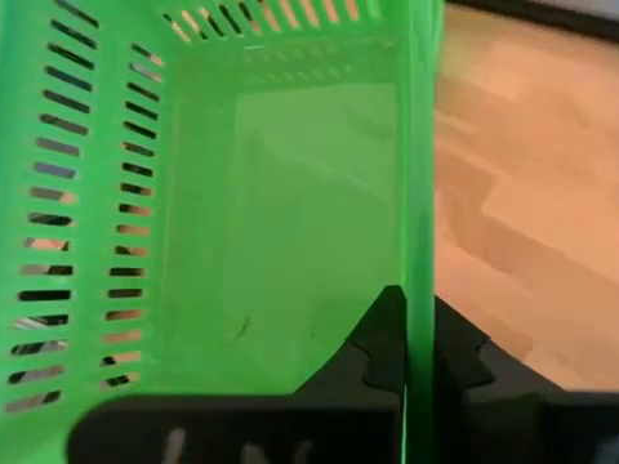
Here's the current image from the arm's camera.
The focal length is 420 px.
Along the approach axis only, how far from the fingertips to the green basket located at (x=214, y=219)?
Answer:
roughly 8.6 cm
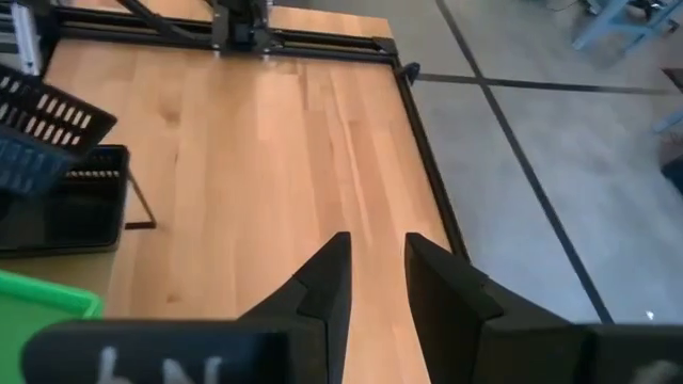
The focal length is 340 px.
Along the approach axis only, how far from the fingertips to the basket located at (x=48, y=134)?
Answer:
roughly 22.1 cm
